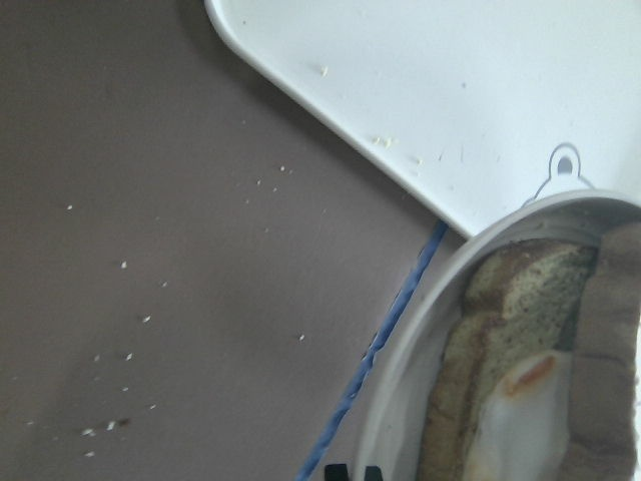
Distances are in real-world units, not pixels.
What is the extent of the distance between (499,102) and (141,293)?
251 millimetres

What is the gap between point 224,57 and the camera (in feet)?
0.751

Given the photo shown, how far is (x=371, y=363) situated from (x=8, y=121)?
22.4 cm

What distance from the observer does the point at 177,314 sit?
23.2cm

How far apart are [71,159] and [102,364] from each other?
9.5 centimetres

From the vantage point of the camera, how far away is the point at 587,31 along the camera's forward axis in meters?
0.341

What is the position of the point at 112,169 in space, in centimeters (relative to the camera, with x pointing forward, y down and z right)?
(21.2, -3.3, -9.5)

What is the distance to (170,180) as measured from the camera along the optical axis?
224 millimetres

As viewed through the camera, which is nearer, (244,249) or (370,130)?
(244,249)

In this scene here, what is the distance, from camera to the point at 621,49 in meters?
0.360

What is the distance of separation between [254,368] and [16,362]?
0.362 ft

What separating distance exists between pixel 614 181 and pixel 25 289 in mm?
409

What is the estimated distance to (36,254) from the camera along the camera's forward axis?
0.202m

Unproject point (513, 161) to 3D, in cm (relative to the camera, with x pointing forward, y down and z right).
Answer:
(32.1, -5.6, 13.2)

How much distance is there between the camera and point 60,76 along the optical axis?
0.199 m

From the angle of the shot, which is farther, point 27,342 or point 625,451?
point 27,342

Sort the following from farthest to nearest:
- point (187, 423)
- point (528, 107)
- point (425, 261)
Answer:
point (528, 107)
point (425, 261)
point (187, 423)

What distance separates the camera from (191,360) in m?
0.237

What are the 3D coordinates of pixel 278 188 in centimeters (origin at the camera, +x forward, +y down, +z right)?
(24.9, -2.9, -2.2)

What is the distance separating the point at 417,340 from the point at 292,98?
14.3 centimetres

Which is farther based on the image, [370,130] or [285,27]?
[370,130]

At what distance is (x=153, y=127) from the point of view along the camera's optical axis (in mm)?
218

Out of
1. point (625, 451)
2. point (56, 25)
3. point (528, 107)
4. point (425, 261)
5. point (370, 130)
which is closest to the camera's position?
point (625, 451)
